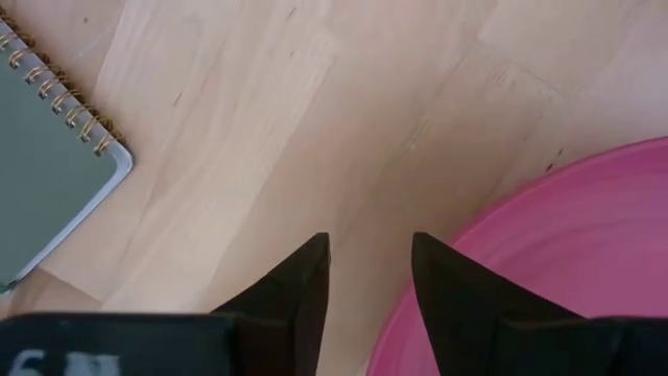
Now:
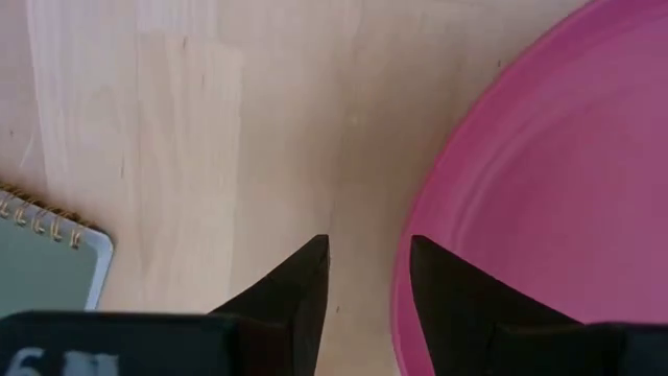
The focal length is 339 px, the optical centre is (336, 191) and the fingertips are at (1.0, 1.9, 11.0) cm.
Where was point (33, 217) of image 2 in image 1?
[71, 110]
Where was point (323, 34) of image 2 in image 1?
[419, 59]
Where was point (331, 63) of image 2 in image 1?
[413, 86]
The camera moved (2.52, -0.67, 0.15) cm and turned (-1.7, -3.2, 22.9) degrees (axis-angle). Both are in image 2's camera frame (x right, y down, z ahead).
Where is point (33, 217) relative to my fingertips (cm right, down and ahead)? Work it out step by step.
Same point in image 1: (71, 110)
Lens distortion: small
With the camera's turn undone = (71, 110) rotated by (1.7, 3.2, -22.9) degrees = (87, 205)
Parallax in x = 87 - 33 = 54 px
Pixels from centre = 87 - 336 = -249 px
Depth = (focal length * move right - pixels from centre * move ahead) / parallax = (339 * 2.52 - (-249) * 0.15) / 54 = (854.28 - (-37.35)) / 54 = 891.63 / 54 = 16.5 cm
Right of the camera: about -15.0 cm
Down from the camera: about 1.3 cm
Offset = (right, down, depth) - fingertips = (-15.0, 1.3, 16.5) - (1.0, 1.9, 11.0) = (-16.0, -0.6, 5.5) cm
Between the fingers? no
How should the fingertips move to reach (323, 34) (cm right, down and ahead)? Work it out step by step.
Same point in image 1: (419, 59)
Lens distortion: small
With the camera's turn undone = (419, 59) rotated by (1.7, 3.2, -22.9) degrees = (378, 20)
Parallax in x = 378 - 323 = 55 px
Pixels from centre = 378 - 336 = 42 px
Depth = (focal length * move right - pixels from centre * move ahead) / parallax = (339 * 2.52 - 42 * 0.15) / 55 = (854.28 - 6.3) / 55 = 847.98 / 55 = 15.4 cm
Right of the camera = (x - centre x) * depth / focal length = (323 - 336) * 15.4 / 339 = -0.6 cm
Down from the camera = (y - centre y) * depth / focal length = (34 - 191) * 15.4 / 339 = -7.1 cm
Offset = (right, down, depth) - fingertips = (-0.6, -7.1, 15.4) - (1.0, 1.9, 11.0) = (-1.6, -9.0, 4.4) cm
Between the fingers? no
